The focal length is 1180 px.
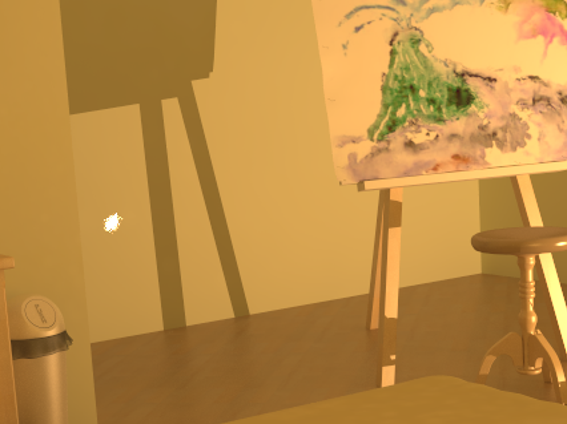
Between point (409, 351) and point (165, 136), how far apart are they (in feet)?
5.15

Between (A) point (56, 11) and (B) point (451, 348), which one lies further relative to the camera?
(B) point (451, 348)

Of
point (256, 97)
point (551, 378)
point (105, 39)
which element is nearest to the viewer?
point (551, 378)

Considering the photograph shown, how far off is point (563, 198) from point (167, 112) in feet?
6.78

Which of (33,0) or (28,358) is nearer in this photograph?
(28,358)

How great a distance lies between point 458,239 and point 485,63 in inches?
87.0

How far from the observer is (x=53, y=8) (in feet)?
12.2

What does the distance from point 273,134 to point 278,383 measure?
1781mm

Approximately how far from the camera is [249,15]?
19.0 feet

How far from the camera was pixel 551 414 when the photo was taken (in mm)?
2332

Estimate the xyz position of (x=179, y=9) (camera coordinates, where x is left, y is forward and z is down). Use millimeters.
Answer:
(490, 5564, -938)

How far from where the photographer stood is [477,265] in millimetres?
6677

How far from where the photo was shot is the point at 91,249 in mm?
5364

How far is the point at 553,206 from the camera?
6.22 meters

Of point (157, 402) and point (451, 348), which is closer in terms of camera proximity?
point (157, 402)

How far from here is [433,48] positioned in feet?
14.6

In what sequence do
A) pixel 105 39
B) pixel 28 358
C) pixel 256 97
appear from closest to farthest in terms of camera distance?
pixel 28 358, pixel 105 39, pixel 256 97

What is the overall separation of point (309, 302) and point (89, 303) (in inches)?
48.5

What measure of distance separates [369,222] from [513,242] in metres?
2.36

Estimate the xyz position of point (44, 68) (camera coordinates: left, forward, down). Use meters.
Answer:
(0.76, 3.72, -0.46)

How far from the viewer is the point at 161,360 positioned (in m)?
4.93

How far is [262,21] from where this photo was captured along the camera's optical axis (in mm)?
5826

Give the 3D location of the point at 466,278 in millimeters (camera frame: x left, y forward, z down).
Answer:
(-979, 6550, 366)
